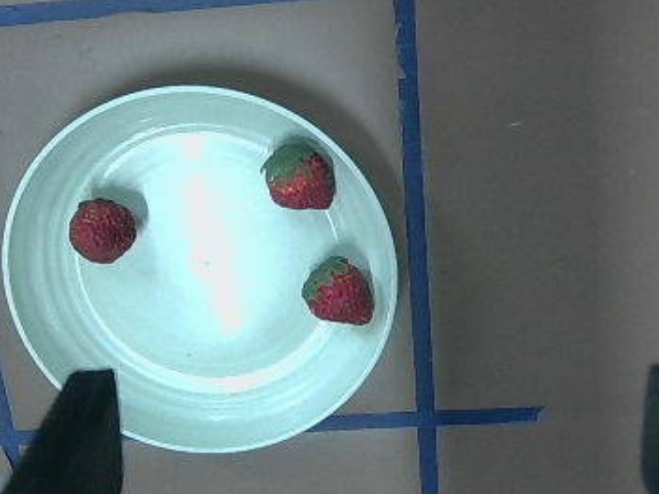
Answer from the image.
(1) So is the plate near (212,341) left of the fingers, or right of them?
A) right
B) left
Solution: B) left
